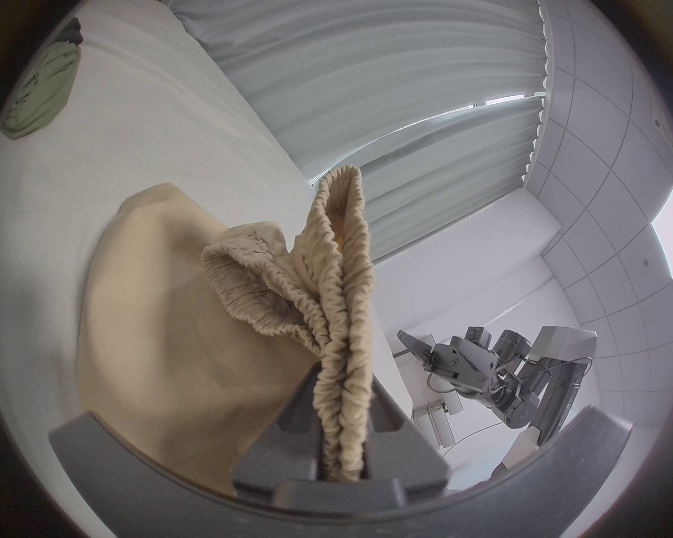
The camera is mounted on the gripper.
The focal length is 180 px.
(1) I want to know how far the spot at (x=392, y=259) is from the camera. (in feet) Format: JSON
Solution: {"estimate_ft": 6.9}
(2) If I'm looking through this camera, how far away is the spot at (x=196, y=194)? (in feet) Format: JSON
Solution: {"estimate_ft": 0.6}
(3) Say how far the spot at (x=439, y=413) is from the spot at (x=363, y=129). (in feet) Format: JSON
Solution: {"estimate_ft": 9.2}
(4) What's the camera's distance to the spot at (x=412, y=203)? (in feet) Format: JSON
Solution: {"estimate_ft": 5.1}
(5) Tell me the distance from the viewpoint to the spot at (x=376, y=254). (in feet) Format: JSON
Solution: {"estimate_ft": 6.7}
(6) is the spot at (x=439, y=413) behind the spot at (x=363, y=129) depth-wise
Format: JSON
Solution: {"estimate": true}
(7) Is the spot at (x=243, y=126) more than 0.9 ft from where the picture was taken? Format: JSON
Solution: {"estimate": true}
